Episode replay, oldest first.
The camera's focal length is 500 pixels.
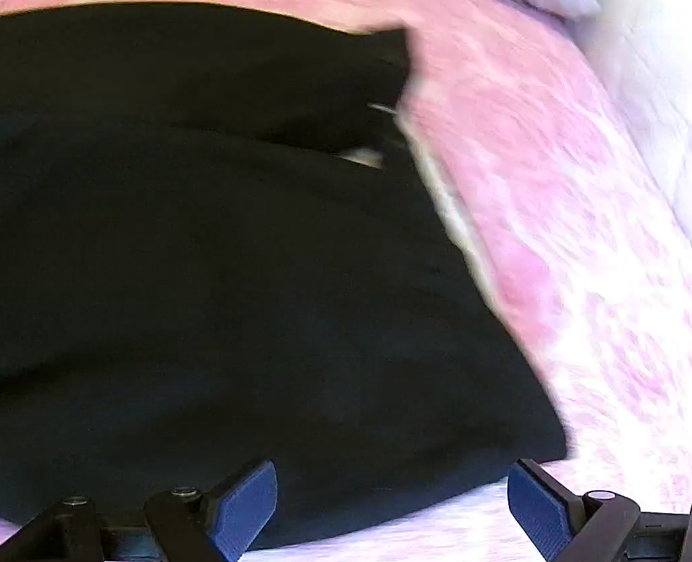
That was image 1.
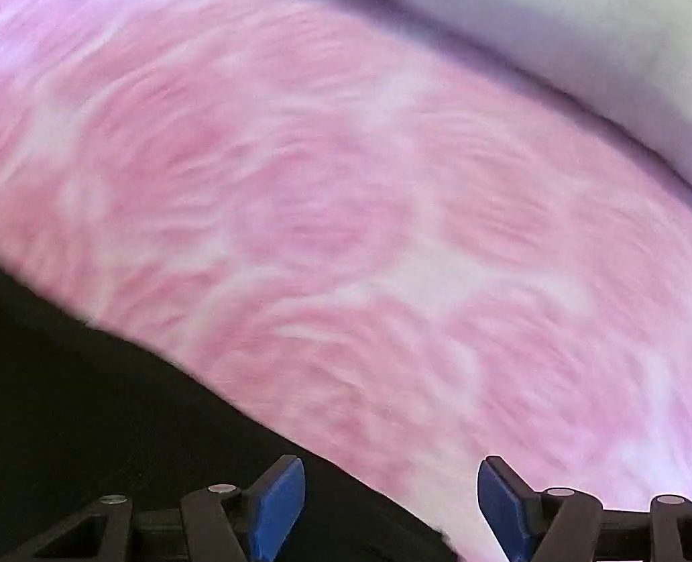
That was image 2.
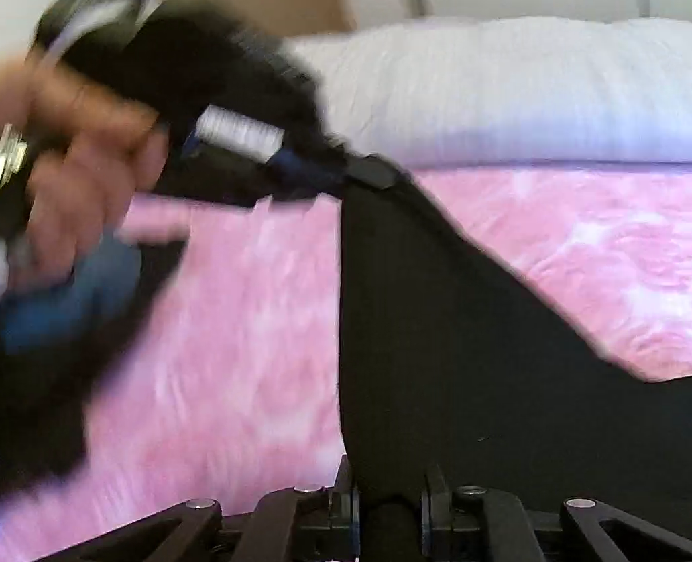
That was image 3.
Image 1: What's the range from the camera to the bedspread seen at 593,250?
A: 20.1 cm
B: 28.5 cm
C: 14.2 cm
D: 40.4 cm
D
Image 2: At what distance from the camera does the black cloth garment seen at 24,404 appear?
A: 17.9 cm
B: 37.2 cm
A
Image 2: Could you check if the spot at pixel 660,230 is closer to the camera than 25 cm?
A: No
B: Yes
A
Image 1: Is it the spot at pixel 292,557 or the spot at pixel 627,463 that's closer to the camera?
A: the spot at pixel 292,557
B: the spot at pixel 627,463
A
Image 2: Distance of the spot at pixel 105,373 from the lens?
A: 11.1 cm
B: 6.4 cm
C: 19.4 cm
C
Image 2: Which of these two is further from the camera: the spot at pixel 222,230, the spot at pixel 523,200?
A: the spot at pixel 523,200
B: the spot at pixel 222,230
A
